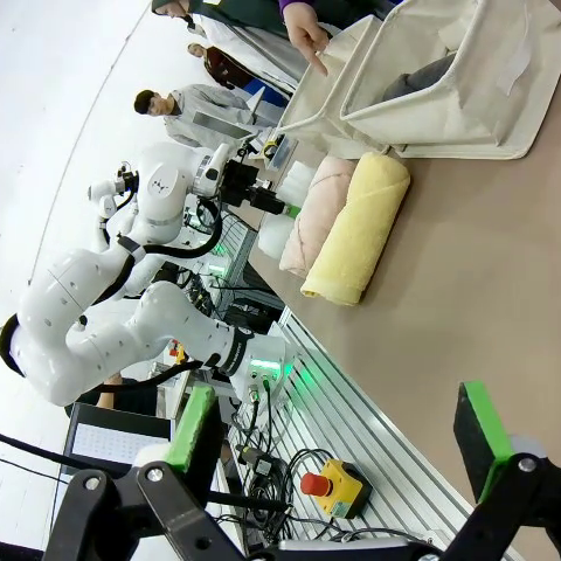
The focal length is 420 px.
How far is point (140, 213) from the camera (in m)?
0.762
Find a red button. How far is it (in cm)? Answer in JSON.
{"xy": [317, 485], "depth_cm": 63.0}
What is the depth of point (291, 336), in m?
1.117
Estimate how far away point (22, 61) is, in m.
3.555
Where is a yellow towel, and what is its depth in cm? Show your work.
Location: (344, 268)
Edges: (328, 300), (392, 158)
Size in the image = √((392 − 328)² + (300 − 158)²) = 156 px
True size ≈ 21.0 cm
Distance = focal length × true size / size in the image = 420 × 21.0 / 156 = 56.5 cm
